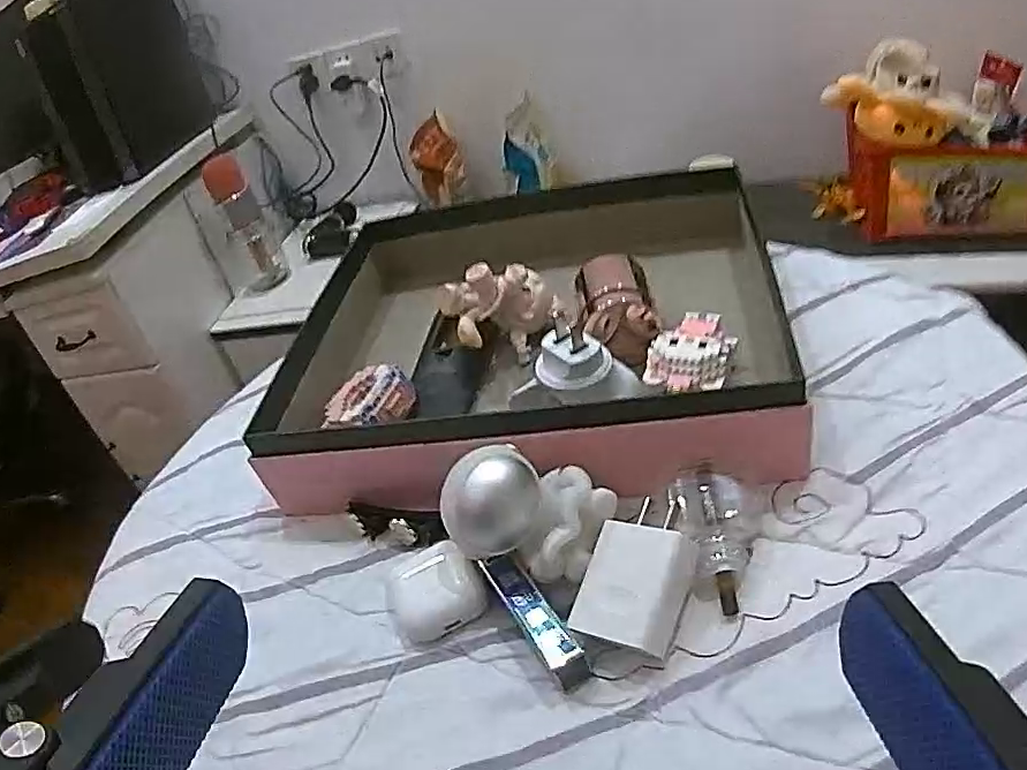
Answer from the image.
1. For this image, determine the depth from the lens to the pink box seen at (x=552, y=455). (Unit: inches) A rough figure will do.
13
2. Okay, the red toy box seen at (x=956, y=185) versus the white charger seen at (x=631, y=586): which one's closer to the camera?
white charger
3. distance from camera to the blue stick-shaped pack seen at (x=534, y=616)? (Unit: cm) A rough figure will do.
28
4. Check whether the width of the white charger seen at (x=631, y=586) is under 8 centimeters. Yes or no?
Yes
